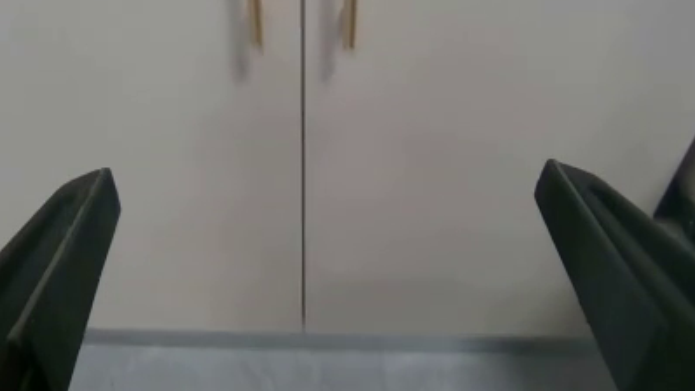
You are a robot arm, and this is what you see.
camera depth of the spot at pixel (603, 58) (m)	0.54
the spot at pixel (395, 98) distance to camera (m)	0.56
sensor-to-spot at pixel (124, 164) distance (m)	0.59
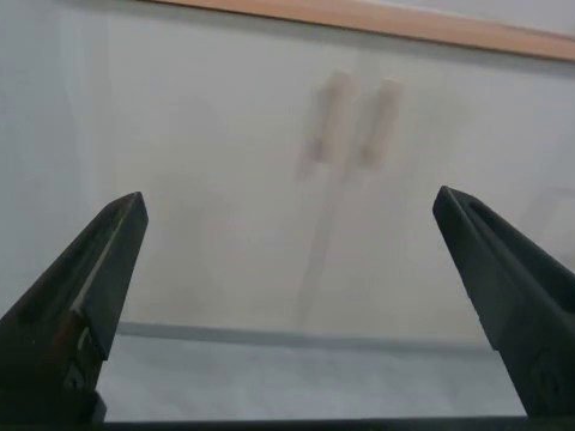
camera depth of the spot at pixel (297, 188) (m)	0.69
the spot at pixel (185, 25) distance to camera (m)	0.53
sensor-to-spot at pixel (351, 36) distance (m)	0.56
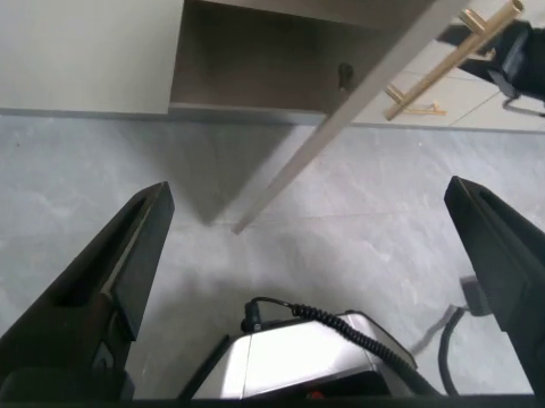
camera depth of the spot at pixel (343, 222) (m)	0.97
the spot at pixel (265, 372) distance to camera (m)	0.55
sensor-to-spot at pixel (292, 273) distance (m)	0.88
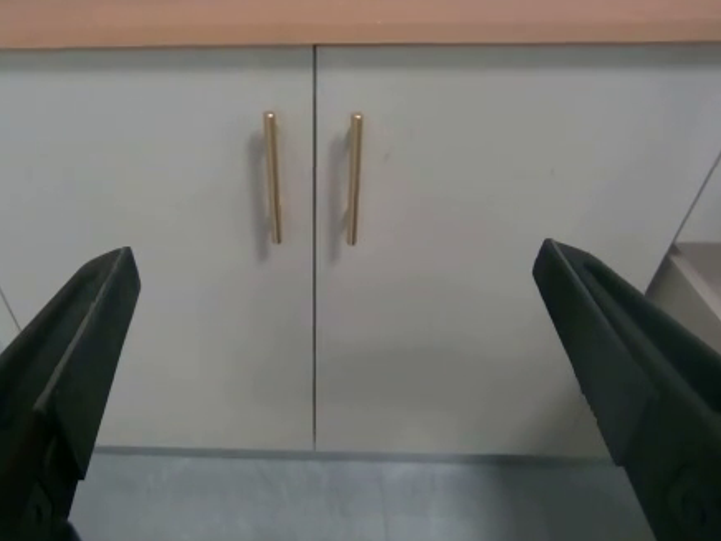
camera depth of the spot at pixel (561, 454) (m)	0.89
the spot at pixel (409, 184) distance to camera (m)	0.56
sensor-to-spot at pixel (300, 503) distance (m)	0.90
